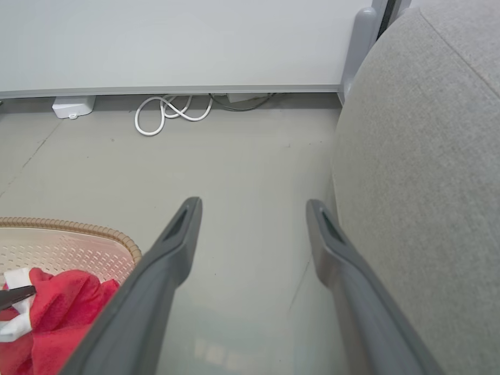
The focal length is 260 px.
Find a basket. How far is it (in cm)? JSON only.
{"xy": [31, 224], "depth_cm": 31.3}
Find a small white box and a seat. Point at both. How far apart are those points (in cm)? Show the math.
Small white box: at (73, 106), depth ≈ 68.5 cm
Seat: at (453, 163), depth ≈ 15.3 cm
Gap across the image ≈ 63.3 cm
Depth gap = 68.5 − 15.3 = 53.2 cm
Distance = √(gap across the image² + depth gap²) = √(63.3² + 53.2²) = 82.7 cm
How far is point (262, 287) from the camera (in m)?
0.415
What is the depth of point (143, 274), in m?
0.072
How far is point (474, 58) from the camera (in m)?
0.172
